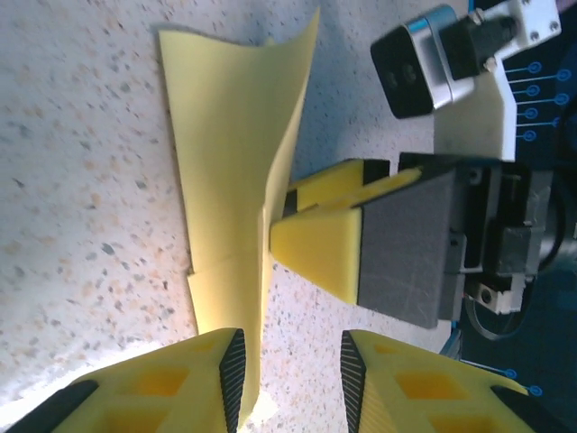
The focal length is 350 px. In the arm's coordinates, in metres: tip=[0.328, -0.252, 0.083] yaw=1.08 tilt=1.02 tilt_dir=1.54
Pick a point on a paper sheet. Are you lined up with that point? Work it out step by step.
Paper sheet: pixel (235, 96)
Where the gripper would land if it went straight down: (139, 295)
Error right in the picture ≈ 0.051 m
Error up in the picture ≈ 0.085 m
Picture right, in the arm's axes = (cos(yaw), sin(yaw)) = (cos(1.08), sin(1.08)) = (0.471, 0.882)
Picture up, in the arm's axes = (-sin(yaw), cos(yaw)) = (-0.882, 0.471)
Move = error right × picture right + error up × picture up = 0.051 × (0.471, 0.882) + 0.085 × (-0.882, 0.471) = (-0.051, 0.085) m
Goal = tip + move = (0.328, -0.252) + (-0.051, 0.085) = (0.277, -0.167) m
Length of the move = √((-0.051)² + 0.085²) = 0.099 m
Lined up (within 0.02 m)? 0.099 ≥ 0.02, so no
